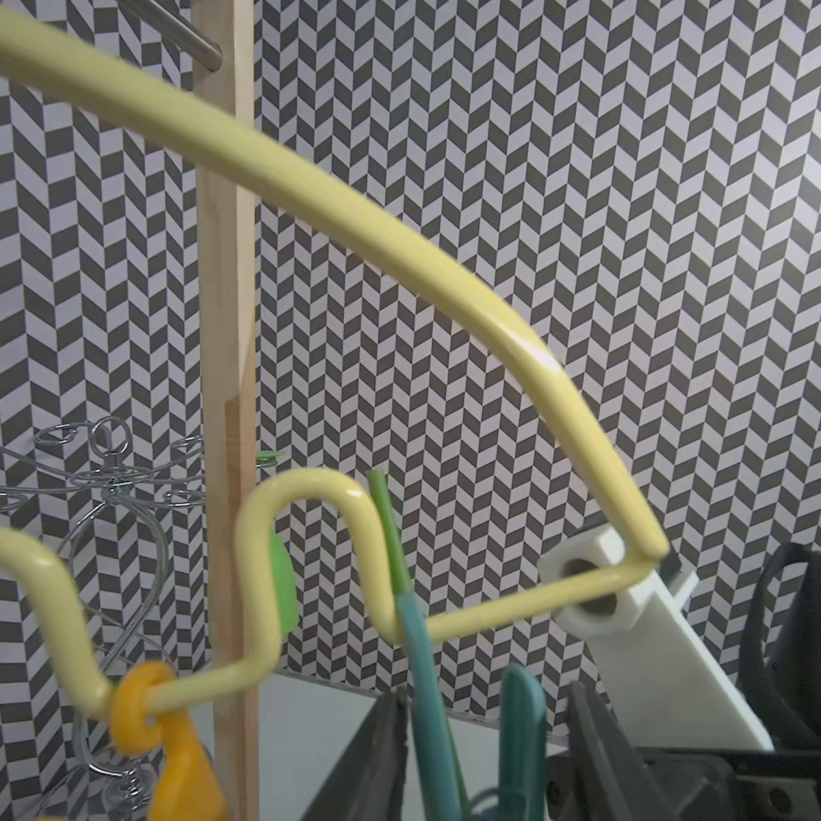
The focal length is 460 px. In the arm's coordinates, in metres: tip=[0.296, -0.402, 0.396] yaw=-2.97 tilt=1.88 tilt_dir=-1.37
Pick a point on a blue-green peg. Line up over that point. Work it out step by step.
Blue-green peg: at (425, 676)
Spot straight below the gripper: (464, 700)
Offset right in the image ≈ -0.008 m
Offset up in the image ≈ -0.007 m (measured parallel to the ground, though from here the point appears above the landing spot)
Image right, in the arm's axes = (cos(yaw), sin(yaw)) = (cos(-2.97), sin(-2.97)) = (-0.985, -0.171)
Image up, in the arm's axes = (-sin(yaw), cos(yaw)) = (0.171, -0.985)
Move = offset right · image right + offset up · image up = -0.008 · (-0.985, -0.171) + (-0.007) · (0.171, -0.985) = (0.007, 0.008) m
New position = tip + move = (0.296, -0.402) + (0.007, 0.008) = (0.303, -0.394) m
Distance to move = √(0.007² + 0.008²) = 0.011 m
Lined up already (within 0.02 m)? 0.011 < 0.02, so yes
